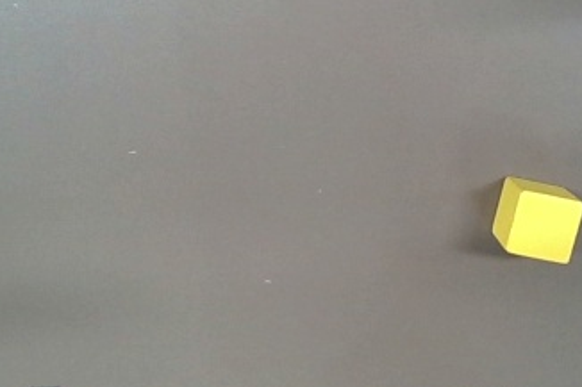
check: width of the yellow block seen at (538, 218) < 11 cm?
Yes.
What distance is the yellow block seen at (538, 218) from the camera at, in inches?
Looks like 20 in.
